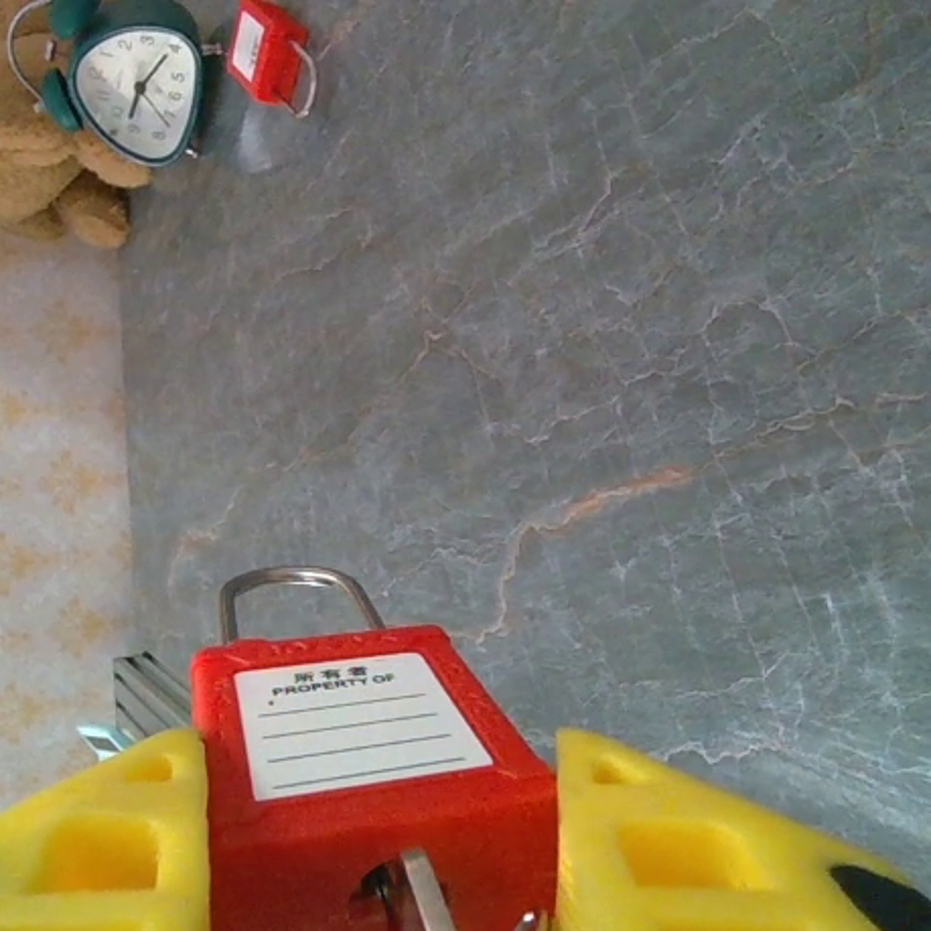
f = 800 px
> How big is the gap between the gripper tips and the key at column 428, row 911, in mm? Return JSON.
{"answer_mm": 19}
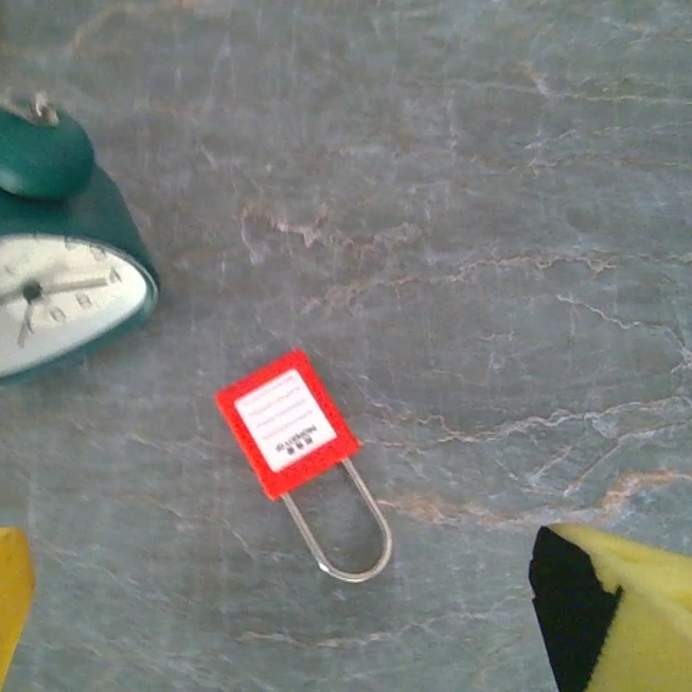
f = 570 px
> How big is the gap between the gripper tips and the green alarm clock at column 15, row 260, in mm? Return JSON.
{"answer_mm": 146}
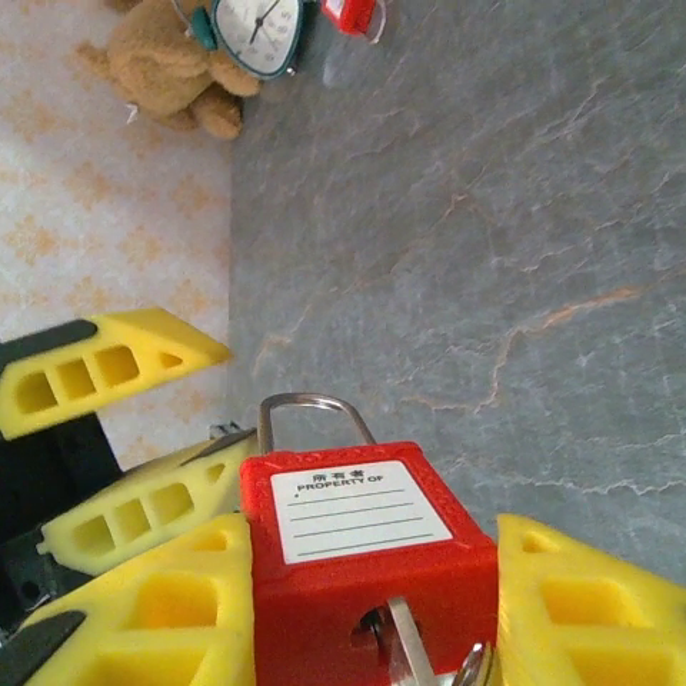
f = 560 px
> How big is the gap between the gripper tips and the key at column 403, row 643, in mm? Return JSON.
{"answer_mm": 19}
